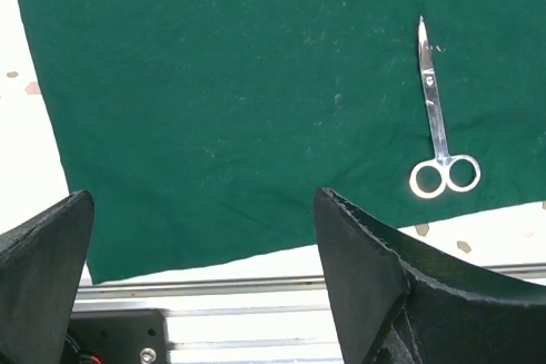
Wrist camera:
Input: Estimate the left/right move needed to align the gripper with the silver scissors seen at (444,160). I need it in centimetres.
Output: The sideways correction needed to align the end effector with the silver scissors seen at (444,160) is 17 centimetres right.
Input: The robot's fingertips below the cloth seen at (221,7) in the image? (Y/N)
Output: Y.
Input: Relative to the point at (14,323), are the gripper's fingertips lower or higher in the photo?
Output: In the photo, the gripper's fingertips appear higher than the point at (14,323).
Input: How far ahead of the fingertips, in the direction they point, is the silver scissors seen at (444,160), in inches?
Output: The along-axis distance from the fingertips to the silver scissors seen at (444,160) works out to 5 inches.
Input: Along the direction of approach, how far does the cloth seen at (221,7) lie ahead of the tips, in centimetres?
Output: The approach-axis offset between the TCP and the cloth seen at (221,7) is 21 centimetres.
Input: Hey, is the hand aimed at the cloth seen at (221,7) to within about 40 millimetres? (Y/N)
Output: N
